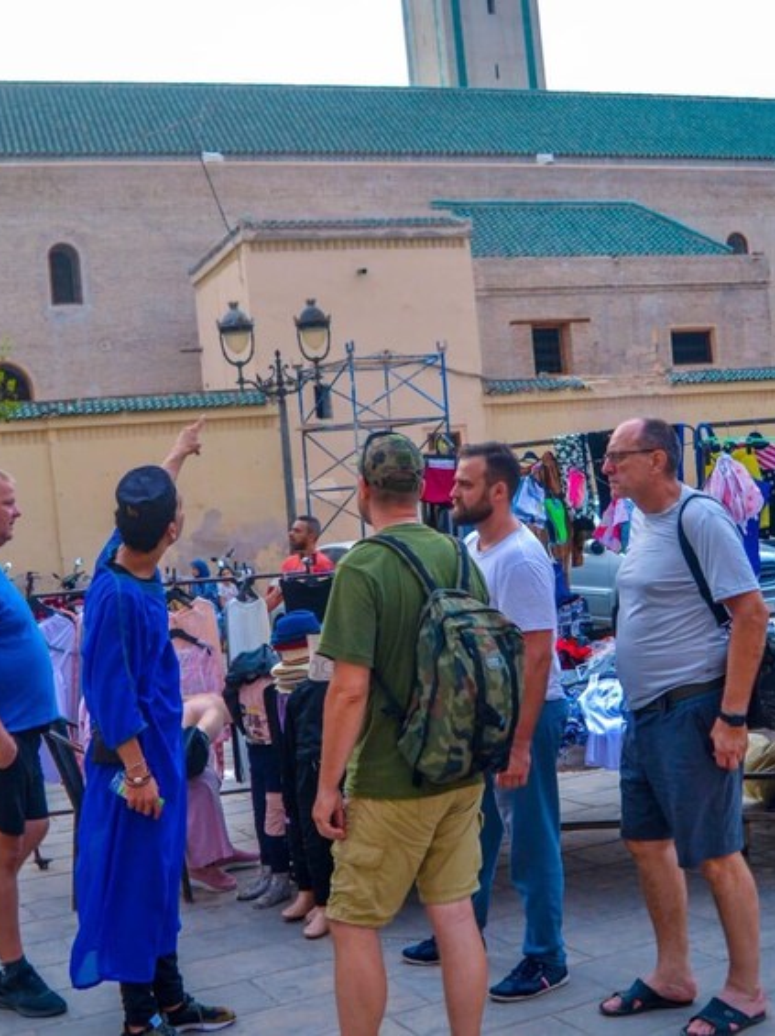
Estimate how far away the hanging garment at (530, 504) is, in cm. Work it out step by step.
Edges: (528, 474), (531, 526)
Real size ≈ 31.6 cm
Apparent size = √((531 - 528)² + (526 - 474)²) = 52 px
Focal length ≈ 1340 px
Distance from the camera = focal length × real size / apparent size = 1340 × 31.6 / 52 = 814.3 cm
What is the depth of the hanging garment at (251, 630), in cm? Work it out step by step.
Edges: (232, 598), (232, 661)
Real size ≈ 38.0 cm
Apparent size = 661 - 598 = 63 px
Distance from the camera = focal length × real size / apparent size = 1340 × 38.0 / 63 = 808.3 cm
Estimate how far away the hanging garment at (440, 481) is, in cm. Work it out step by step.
Edges: (440, 457), (436, 505)
Real size ≈ 28.9 cm
Apparent size = √((440 - 436)² + (505 - 457)²) = 48 px
Distance from the camera = focal length × real size / apparent size = 1340 × 28.9 / 48 = 806.8 cm
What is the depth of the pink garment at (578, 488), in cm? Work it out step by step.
Edges: (576, 467), (576, 511)
Real size ≈ 28.2 cm
Apparent size = 511 - 467 = 44 px
Distance from the camera = focal length × real size / apparent size = 1340 × 28.2 / 44 = 858.8 cm
